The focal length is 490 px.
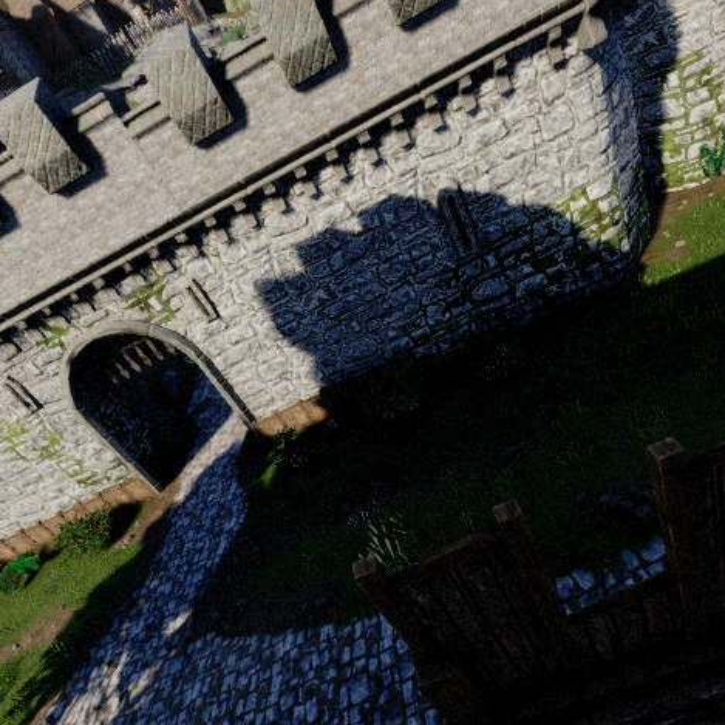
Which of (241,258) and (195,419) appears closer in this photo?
(241,258)

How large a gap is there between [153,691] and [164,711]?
0.92 metres

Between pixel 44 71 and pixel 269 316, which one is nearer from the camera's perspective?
pixel 269 316

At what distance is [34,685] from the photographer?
546 inches

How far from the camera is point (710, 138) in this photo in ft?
63.4

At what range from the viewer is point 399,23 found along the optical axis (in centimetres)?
1280

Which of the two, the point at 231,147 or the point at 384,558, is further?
the point at 231,147

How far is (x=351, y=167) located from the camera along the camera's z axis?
14.9 m

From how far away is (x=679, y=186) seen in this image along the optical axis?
20549 millimetres

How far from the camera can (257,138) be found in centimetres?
1393

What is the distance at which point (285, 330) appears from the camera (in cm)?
1715

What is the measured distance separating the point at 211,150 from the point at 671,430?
523 inches

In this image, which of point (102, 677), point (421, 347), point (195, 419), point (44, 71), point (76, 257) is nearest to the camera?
point (102, 677)

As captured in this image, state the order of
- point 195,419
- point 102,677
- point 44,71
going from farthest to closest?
point 44,71 > point 195,419 > point 102,677

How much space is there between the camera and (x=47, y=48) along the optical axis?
4894 cm

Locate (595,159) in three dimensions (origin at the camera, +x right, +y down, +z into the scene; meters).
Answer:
(7.06, -6.02, 15.40)

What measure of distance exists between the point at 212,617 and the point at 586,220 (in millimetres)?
16382

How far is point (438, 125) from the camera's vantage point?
14.4 m

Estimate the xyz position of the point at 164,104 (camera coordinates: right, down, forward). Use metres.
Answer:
(-4.87, -6.30, 12.95)

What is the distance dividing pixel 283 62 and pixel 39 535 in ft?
65.9

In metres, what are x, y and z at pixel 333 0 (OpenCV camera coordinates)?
(-0.69, -8.64, 12.78)

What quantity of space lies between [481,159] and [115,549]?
18306 mm

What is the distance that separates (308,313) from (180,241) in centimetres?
443
